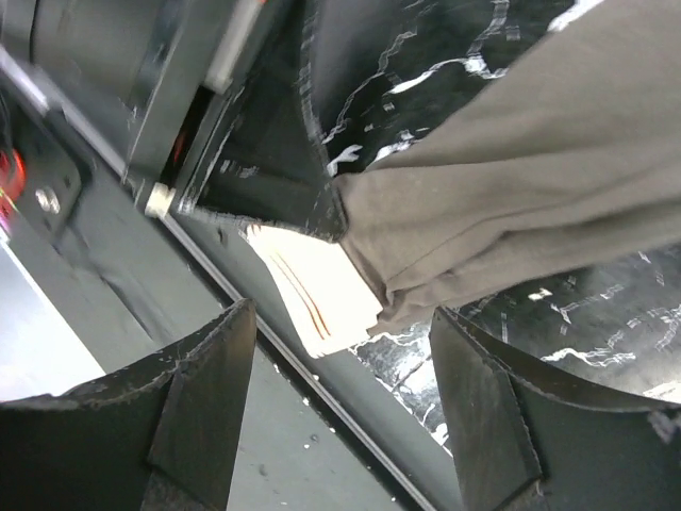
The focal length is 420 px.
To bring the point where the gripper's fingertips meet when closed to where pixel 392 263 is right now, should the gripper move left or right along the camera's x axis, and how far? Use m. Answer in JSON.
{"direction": "right", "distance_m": 0.025}

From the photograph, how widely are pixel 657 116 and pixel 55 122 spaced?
0.370 meters

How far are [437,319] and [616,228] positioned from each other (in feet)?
0.316

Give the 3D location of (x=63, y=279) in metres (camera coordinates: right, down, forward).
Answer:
(-0.215, 0.015, 0.315)

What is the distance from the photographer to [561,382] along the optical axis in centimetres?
7.9

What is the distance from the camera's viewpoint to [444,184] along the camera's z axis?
18.8cm

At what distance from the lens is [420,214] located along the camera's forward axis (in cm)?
19.4

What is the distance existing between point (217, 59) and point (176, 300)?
19.2 centimetres

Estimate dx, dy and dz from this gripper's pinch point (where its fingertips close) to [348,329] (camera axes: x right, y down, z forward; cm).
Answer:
(0.4, 1.7, 6.9)

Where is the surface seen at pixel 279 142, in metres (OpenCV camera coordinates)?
(-0.025, -0.046, 0.161)

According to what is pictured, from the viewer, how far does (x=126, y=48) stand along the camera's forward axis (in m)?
0.117

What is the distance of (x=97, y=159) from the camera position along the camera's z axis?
292mm

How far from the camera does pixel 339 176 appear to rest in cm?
21.4

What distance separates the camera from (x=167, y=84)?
11.8cm

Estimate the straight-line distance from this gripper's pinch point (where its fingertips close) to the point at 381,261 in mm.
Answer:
61

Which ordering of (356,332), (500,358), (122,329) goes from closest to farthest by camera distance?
(500,358) → (356,332) → (122,329)

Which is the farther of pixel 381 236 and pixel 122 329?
pixel 122 329

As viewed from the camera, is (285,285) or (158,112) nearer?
(158,112)

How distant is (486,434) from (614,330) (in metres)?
0.124

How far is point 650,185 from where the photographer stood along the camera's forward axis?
16.6 centimetres

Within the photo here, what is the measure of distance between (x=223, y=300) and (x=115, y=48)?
170 mm

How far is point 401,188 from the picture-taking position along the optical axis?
195mm

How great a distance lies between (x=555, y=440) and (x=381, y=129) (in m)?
0.176

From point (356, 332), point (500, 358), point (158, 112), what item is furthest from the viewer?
point (356, 332)

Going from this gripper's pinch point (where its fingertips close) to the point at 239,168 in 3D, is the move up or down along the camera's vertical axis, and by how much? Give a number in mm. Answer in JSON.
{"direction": "up", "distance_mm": 55}

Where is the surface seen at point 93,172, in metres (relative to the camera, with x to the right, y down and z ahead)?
(-0.180, -0.062, 0.295)

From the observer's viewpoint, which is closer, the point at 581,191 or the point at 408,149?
the point at 581,191
